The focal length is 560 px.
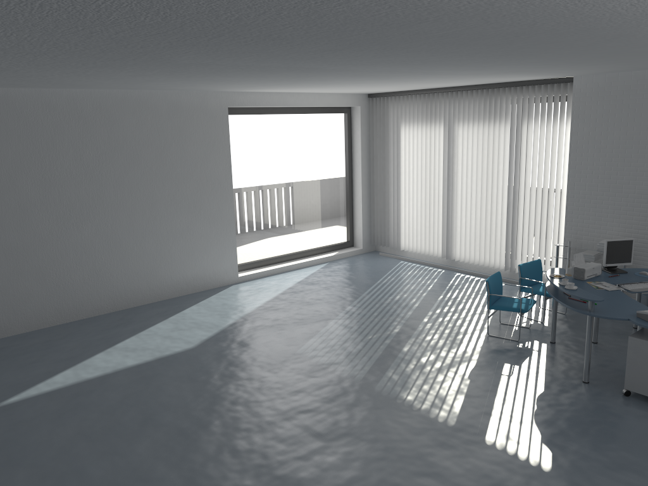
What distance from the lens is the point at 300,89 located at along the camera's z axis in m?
9.09

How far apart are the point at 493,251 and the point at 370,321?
313 centimetres

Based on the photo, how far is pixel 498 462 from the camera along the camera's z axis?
174 inches

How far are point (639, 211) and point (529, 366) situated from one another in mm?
3045

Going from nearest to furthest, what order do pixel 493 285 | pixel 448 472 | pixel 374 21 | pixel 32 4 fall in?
pixel 32 4
pixel 374 21
pixel 448 472
pixel 493 285

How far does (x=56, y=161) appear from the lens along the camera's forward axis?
24.8 ft

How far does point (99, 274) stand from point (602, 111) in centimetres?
745

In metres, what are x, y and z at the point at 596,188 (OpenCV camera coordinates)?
(3.86, -0.78, 7.95)

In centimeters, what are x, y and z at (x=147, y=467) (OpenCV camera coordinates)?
(-141, 179, 448)

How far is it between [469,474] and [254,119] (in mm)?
7221

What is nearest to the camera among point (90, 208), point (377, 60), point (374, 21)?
point (374, 21)

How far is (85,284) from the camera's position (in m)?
8.03

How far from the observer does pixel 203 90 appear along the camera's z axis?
8.54 m

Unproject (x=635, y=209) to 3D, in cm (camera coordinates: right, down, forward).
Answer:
(422, -45, 760)

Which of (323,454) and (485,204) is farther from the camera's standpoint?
(485,204)

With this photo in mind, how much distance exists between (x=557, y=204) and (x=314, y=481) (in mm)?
6123

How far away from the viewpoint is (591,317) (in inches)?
218

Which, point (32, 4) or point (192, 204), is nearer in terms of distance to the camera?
point (32, 4)

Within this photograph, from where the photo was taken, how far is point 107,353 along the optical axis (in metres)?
6.80

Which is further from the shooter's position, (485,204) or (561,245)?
(485,204)

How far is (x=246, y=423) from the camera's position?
16.7ft

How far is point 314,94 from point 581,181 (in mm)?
4789

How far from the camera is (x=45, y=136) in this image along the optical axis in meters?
7.42
